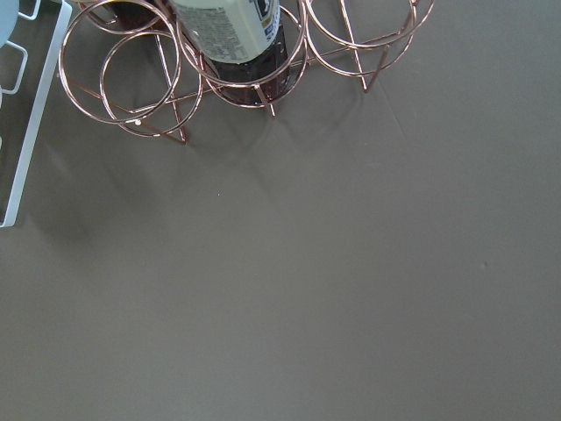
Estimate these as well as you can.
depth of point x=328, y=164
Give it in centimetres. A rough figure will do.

39 cm

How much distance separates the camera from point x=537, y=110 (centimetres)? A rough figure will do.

38 cm

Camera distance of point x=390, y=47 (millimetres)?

385 mm

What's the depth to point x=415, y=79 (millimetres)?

385 mm

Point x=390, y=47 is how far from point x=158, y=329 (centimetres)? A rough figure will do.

36 cm

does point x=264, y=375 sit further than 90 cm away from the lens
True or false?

false

